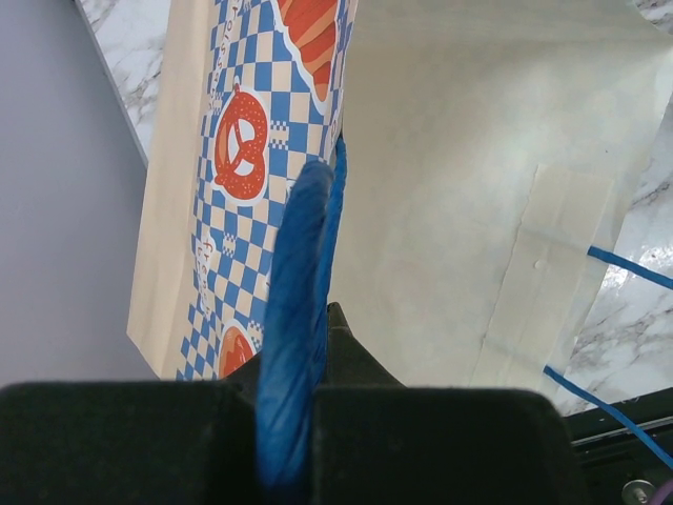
Question: Distance of the spot at pixel x=52, y=59 from camera < 300 mm?
Answer: no

Question: The spot at pixel x=635, y=112 is how far from the camera?
Answer: The camera sees the spot at pixel x=635, y=112 at a depth of 355 mm.

Question: What is the true 3D distance from the spot at pixel x=122, y=257 to the spot at pixel x=533, y=342?
Answer: The direct distance between the spot at pixel x=122, y=257 and the spot at pixel x=533, y=342 works out to 425 mm.

Question: Estimate the camera's range to the spot at pixel x=533, y=342.
Answer: The spot at pixel x=533, y=342 is at a depth of 391 mm.

Question: Which is farther out, the spot at pixel x=621, y=48 or the spot at pixel x=122, y=257?
Answer: Looking at the spot at pixel x=621, y=48 and the spot at pixel x=122, y=257, the one further back is the spot at pixel x=122, y=257.

Question: Depth reading at the spot at pixel x=383, y=207?
Answer: The image puts the spot at pixel x=383, y=207 at a depth of 353 mm.

Question: please estimate depth for the spot at pixel x=27, y=115
Answer: Relative to the camera, the spot at pixel x=27, y=115 sits at a depth of 398 mm.

Question: What is the true 3D distance from the spot at pixel x=383, y=207 to the spot at pixel x=52, y=59?
Answer: Measured point to point, the spot at pixel x=383, y=207 and the spot at pixel x=52, y=59 are 415 mm apart.

